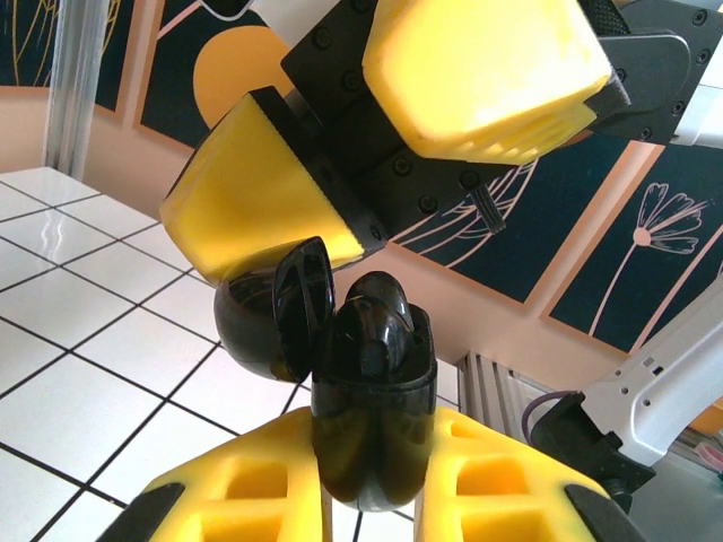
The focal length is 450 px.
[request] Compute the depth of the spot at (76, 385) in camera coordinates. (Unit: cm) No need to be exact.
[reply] 38 centimetres
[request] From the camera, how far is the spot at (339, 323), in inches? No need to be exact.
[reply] 3 inches
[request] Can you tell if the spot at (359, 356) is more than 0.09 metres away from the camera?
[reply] no
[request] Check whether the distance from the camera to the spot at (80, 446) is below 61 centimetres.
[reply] yes
